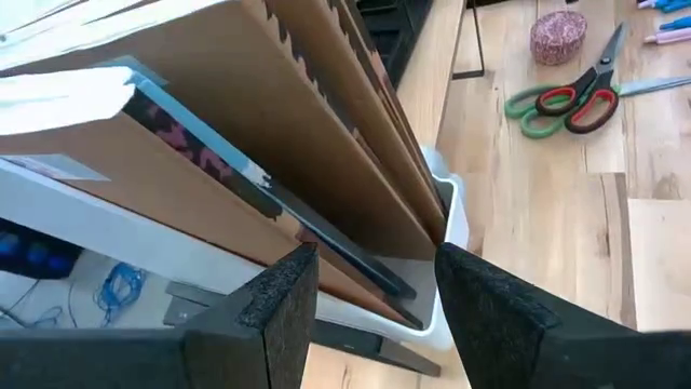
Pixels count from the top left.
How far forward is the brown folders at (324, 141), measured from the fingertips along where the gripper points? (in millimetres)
About 20mm

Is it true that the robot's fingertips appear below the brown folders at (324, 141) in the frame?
Yes

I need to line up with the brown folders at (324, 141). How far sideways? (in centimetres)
1.8cm left

